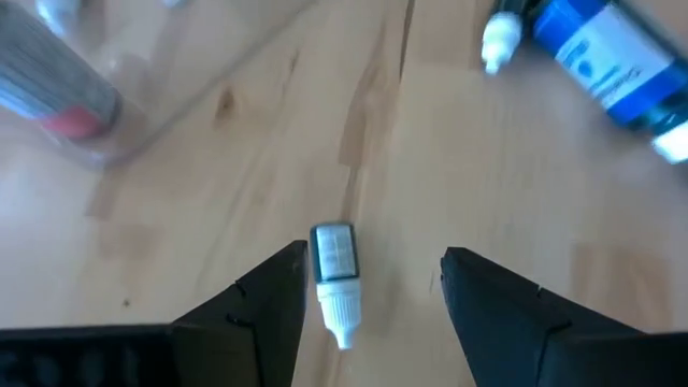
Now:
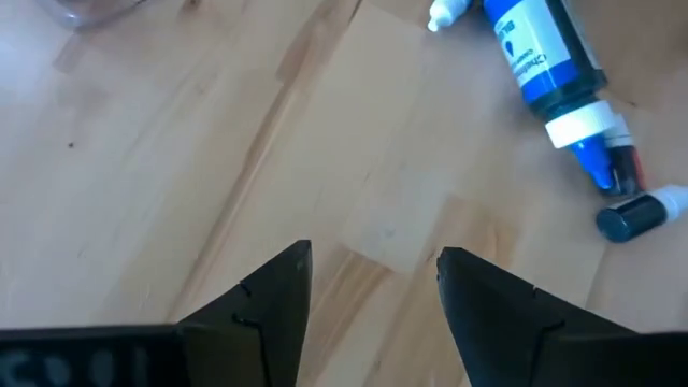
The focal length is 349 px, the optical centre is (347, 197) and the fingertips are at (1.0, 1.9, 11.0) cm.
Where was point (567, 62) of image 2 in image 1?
[665, 72]
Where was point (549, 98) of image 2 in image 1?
[655, 112]
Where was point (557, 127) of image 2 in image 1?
[670, 140]
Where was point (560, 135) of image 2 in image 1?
[676, 149]
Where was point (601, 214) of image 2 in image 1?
out of view
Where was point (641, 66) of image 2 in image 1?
out of view
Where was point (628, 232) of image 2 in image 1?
out of view
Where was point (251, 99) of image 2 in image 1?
[319, 192]
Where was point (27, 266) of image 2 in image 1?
out of view
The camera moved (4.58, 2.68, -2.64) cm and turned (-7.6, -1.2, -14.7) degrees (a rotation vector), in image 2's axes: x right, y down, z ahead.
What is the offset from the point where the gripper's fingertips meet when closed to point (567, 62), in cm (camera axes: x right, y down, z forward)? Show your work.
Same point in image 1: (665, 72)
Lens distortion: small
With the camera's turn undone = (665, 72) rotated by (7.6, 1.2, 14.7) degrees = (722, 108)
Disparity in x = 722 - 567 = 155 px
Pixels from centre = 722 - 347 = 375 px
Depth = (focal length × move right - pixels from centre × move ahead) / disparity = (349 × 4.58 - 375 × (-2.64)) / 155 = (1598.42 - (-990)) / 155 = 2588.42 / 155 = 16.7 cm
Right of the camera ≈ 10.7 cm
Down from the camera ≈ -6.5 cm
Offset = (right, down, depth) - fingertips = (10.7, -6.5, 16.7) - (1.0, 1.9, 11.0) = (9.7, -8.4, 5.7) cm
Between the fingers? no
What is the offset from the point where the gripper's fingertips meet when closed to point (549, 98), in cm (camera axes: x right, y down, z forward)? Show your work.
Same point in image 1: (655, 112)
Lens distortion: small
With the camera's turn undone = (655, 112) rotated by (7.6, 1.2, 14.7) degrees = (695, 147)
Disparity in x = 695 - 549 = 146 px
Pixels from centre = 695 - 347 = 348 px
Depth = (focal length × move right - pixels from centre × move ahead) / disparity = (349 × 4.58 - 348 × (-2.64)) / 146 = (1598.42 - (-918.72)) / 146 = 2517.14 / 146 = 17.2 cm
Right of the camera ≈ 10.1 cm
Down from the camera ≈ -5.0 cm
Offset = (right, down, depth) - fingertips = (10.1, -5.0, 17.2) - (1.0, 1.9, 11.0) = (9.1, -6.9, 6.2) cm
Between the fingers? no
